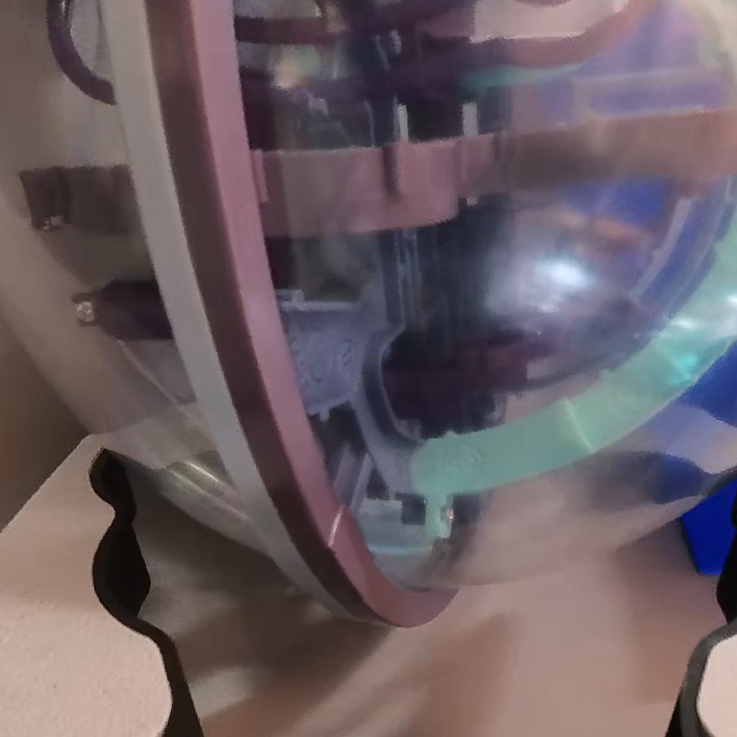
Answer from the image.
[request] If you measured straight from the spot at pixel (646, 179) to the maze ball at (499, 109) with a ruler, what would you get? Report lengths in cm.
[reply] 1.8 centimetres
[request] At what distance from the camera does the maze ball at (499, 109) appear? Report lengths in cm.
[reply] 7.0 centimetres
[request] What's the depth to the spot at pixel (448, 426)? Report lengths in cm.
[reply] 7.8 centimetres
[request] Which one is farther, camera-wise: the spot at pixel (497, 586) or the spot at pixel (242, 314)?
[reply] the spot at pixel (497, 586)
